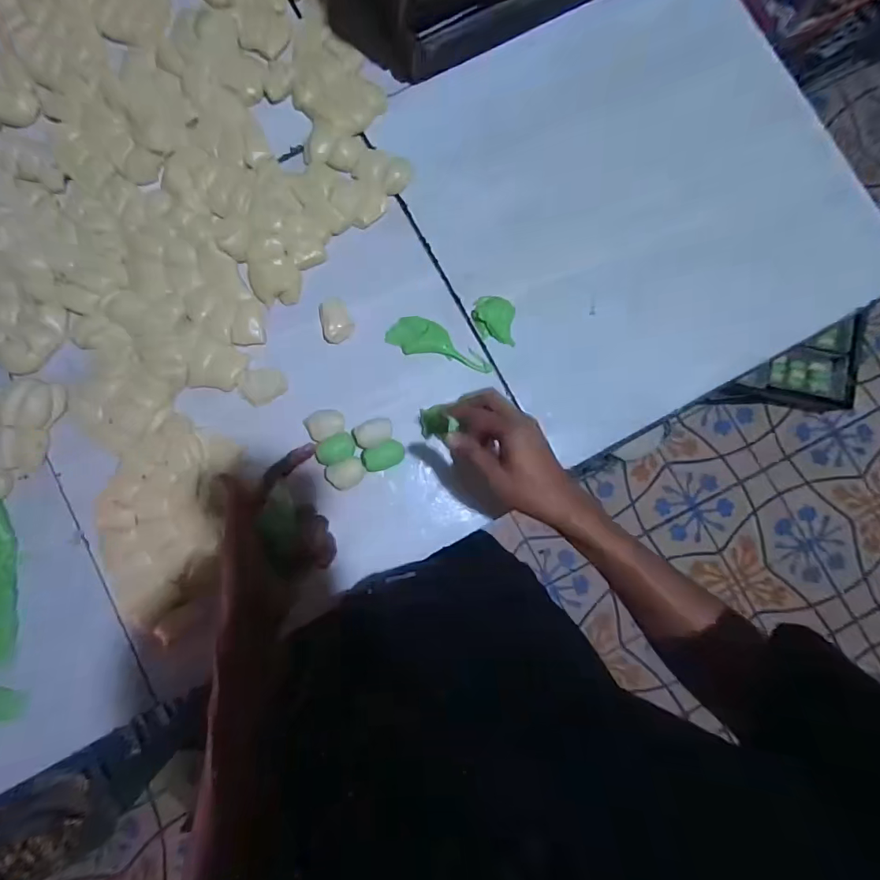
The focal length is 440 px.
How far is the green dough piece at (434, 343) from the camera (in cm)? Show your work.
Edge pixels: (385, 339), (485, 362)
True size ≈ 11.7 cm
Size in pixels = √((485 - 385)² + (362 - 339)²) = 103 px
Distance from the camera = focal length · true size / size in pixels = 440 · 11.7 / 103 = 50.0 cm
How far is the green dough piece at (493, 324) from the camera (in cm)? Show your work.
Edge pixels: (498, 296), (498, 343)
True size ≈ 5.3 cm
Size in pixels = 343 - 296 = 47 px
Distance from the camera = focal length · true size / size in pixels = 440 · 5.3 / 47 = 49.6 cm
